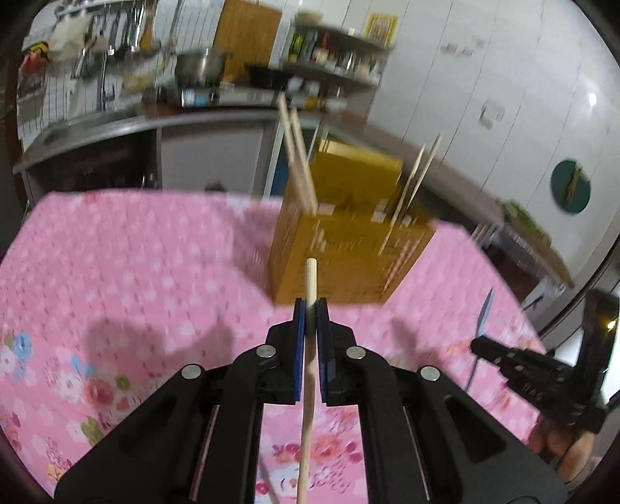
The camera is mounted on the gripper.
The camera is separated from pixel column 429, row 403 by 0.05 metres.
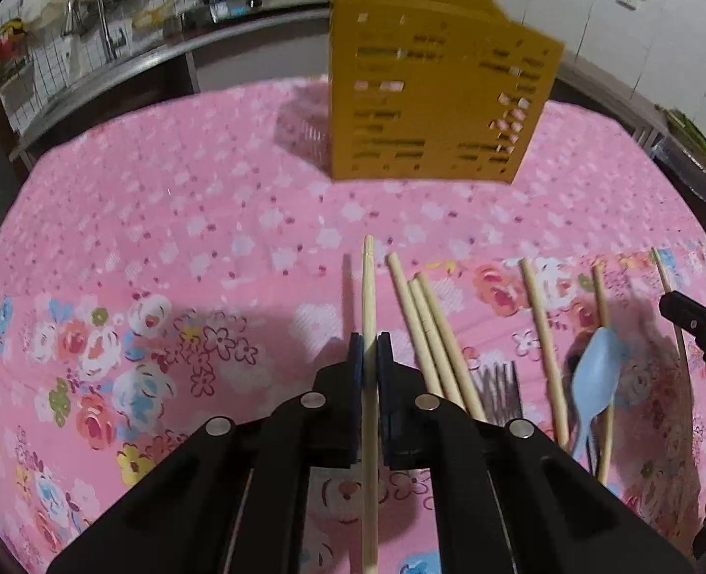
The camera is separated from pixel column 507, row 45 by 0.12 metres.
